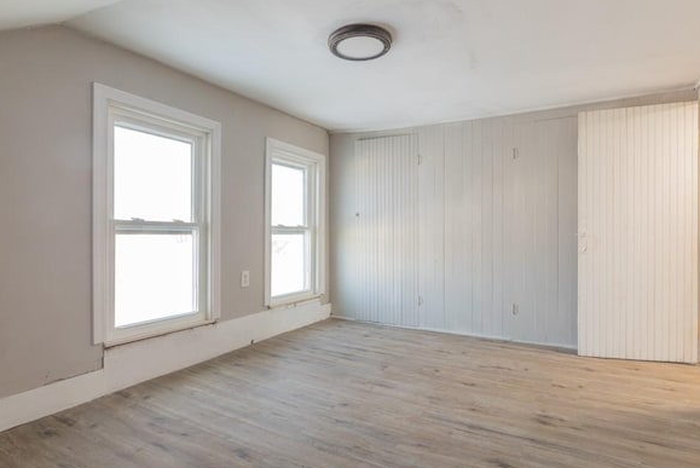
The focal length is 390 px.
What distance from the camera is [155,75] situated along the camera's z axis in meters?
2.84

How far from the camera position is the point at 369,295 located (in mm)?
4695

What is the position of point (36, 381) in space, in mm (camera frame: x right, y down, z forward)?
(-1790, 844, 2172)

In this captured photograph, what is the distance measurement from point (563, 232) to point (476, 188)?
3.07 ft

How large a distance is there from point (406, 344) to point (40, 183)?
10.2 ft

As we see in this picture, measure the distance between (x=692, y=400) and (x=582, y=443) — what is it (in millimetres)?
1135

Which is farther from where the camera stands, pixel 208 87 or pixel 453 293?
pixel 453 293

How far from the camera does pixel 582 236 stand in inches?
136

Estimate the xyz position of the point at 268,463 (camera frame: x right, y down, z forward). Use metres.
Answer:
(-0.38, 1.07, 1.77)

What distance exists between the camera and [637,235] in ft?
10.9

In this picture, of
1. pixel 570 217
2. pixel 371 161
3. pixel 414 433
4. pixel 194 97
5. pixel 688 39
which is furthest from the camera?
pixel 371 161

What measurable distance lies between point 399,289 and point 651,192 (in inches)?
99.1

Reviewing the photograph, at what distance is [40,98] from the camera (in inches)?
87.3

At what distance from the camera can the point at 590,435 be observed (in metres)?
2.03

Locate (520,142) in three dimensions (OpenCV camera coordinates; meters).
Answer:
(1.71, -0.92, 3.91)

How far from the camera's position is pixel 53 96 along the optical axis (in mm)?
2279

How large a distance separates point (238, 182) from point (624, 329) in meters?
3.63

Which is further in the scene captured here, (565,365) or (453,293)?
(453,293)

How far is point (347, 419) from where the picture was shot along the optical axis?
220 cm

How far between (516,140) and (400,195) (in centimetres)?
133

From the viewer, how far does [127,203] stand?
9.01 ft

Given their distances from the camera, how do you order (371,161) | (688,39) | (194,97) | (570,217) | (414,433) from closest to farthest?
(414,433), (688,39), (194,97), (570,217), (371,161)

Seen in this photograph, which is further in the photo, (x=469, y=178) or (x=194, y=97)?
(x=469, y=178)
